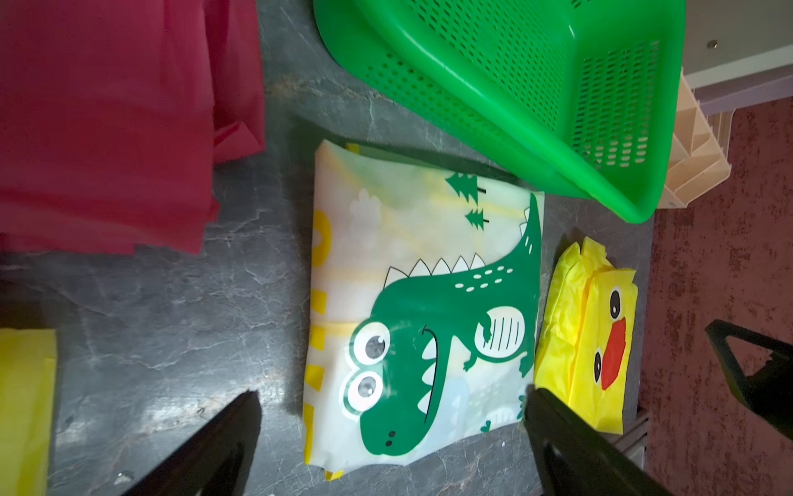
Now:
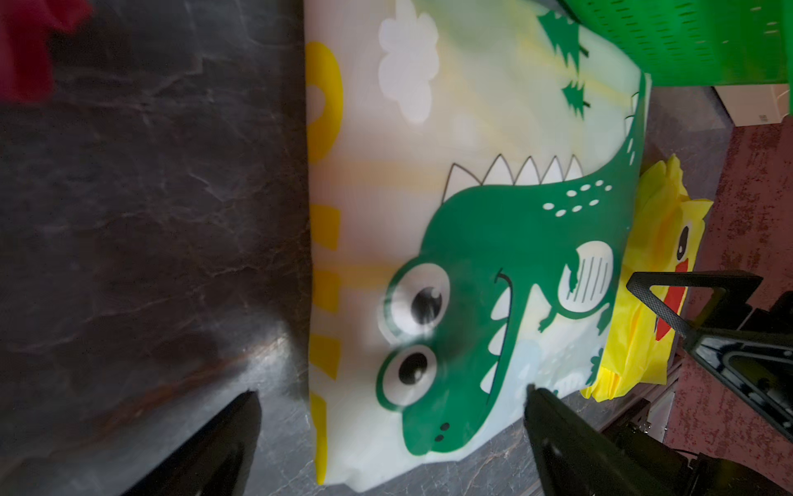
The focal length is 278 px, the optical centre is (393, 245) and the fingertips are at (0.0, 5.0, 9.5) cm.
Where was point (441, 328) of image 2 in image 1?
[386, 362]
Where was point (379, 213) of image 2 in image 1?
[347, 294]
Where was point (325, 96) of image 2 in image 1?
[322, 235]
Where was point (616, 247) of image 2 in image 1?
[525, 310]
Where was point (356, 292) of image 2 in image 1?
[334, 338]
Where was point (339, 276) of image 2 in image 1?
[324, 328]
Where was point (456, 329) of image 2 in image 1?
[396, 363]
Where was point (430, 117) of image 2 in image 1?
[376, 244]
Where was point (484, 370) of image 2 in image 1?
[420, 395]
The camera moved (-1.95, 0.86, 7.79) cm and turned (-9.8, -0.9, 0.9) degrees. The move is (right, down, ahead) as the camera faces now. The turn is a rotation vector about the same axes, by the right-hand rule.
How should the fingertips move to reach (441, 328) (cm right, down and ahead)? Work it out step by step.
Same point in image 1: (386, 362)
Lens distortion: small
With the camera's turn undone = (386, 362) rotated by (9.8, 0.9, -0.9) degrees = (392, 309)
Shift in x = 392 − 441 = -49 px
Pixels from centre = 392 − 393 = -1 px
Depth = (focal length × move right − pixels from centre × move ahead) ÷ shift = (278 × (-1.95) − (-1) × 7.79) ÷ (-49) = (-542.1 − (-7.79)) ÷ (-49) = -534.31 ÷ (-49) = 10.9 cm
Right of the camera ≈ 1.9 cm
Down from the camera ≈ 3.0 cm
From the fingertips = (right, down, depth) − fingertips = (1.9, 3.0, 10.9) − (0.0, 5.0, 9.5) = (1.9, -2.0, 1.4) cm
Between the fingers? no
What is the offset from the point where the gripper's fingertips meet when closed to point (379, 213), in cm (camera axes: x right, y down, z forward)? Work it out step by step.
Same point in image 1: (347, 294)
Lens distortion: small, but non-square pixels can throw off triangulation
Estimated depth ≈ 8.8 cm
Right of the camera = (x − centre x) × depth ÷ focal length = (379 − 393) × 8.8 ÷ 278 = -0.4 cm
Down from the camera = (y − centre y) × depth ÷ focal length = (213 − 245) × 8.8 ÷ 278 = -1.0 cm
From the fingertips = (right, down, depth) − fingertips = (-0.4, -1.0, 8.8) − (0.0, 5.0, 9.5) = (-0.4, -6.0, -0.7) cm
Between the fingers? no
